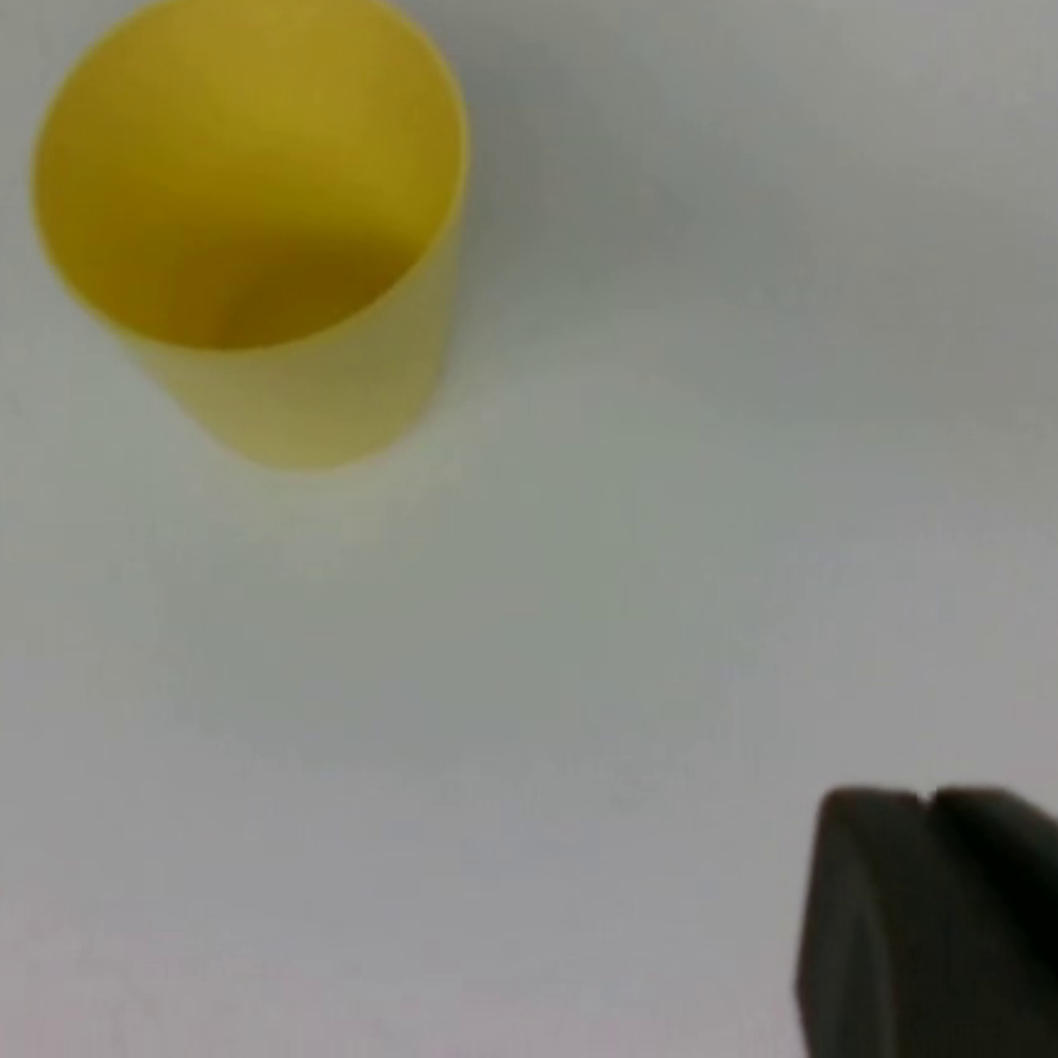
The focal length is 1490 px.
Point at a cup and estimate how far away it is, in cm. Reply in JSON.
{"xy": [256, 216], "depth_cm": 33.0}
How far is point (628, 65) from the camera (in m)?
0.36
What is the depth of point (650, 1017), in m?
0.29
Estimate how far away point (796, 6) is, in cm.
36.1
